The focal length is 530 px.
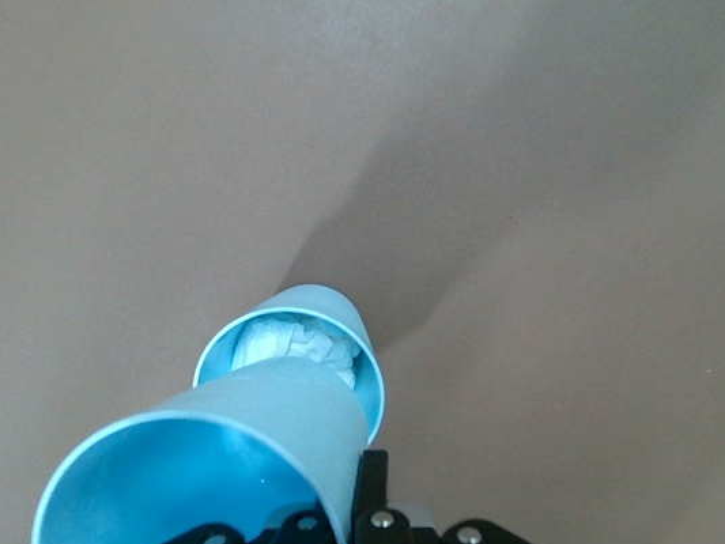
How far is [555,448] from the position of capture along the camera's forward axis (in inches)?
11.59

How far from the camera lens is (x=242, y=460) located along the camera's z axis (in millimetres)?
197

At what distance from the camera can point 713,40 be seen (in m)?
0.250

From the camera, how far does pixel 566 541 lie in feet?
1.002

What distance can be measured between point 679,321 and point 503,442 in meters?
0.118

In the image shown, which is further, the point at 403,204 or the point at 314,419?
the point at 403,204

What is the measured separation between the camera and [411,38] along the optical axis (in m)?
0.255

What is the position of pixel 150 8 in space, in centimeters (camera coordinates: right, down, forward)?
(-10.0, -12.4, 25.6)

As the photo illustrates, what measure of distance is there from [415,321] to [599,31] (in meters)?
0.171

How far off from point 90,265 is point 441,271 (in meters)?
0.183

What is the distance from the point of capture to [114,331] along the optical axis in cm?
28.6

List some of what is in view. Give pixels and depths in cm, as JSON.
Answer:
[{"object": "standing cup", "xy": [297, 340], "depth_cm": 20.1}, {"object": "held cup", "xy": [207, 478], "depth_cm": 18.2}]

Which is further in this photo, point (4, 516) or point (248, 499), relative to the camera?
point (4, 516)

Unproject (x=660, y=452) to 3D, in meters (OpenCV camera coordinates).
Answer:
(0.174, 0.105, 0.293)

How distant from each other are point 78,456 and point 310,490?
89 millimetres

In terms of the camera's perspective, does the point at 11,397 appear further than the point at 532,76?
Yes

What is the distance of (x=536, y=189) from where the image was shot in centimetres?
26.7

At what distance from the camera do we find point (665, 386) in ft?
0.936
